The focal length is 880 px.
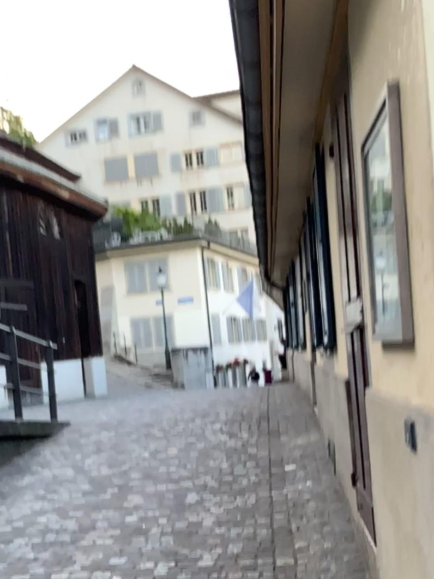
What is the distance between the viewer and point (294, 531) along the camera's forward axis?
4898 millimetres

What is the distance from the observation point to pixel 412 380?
2.63m

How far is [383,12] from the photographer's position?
261 cm

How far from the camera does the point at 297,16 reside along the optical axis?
4.09 metres

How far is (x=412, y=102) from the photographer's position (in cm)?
230

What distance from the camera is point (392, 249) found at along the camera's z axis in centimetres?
269
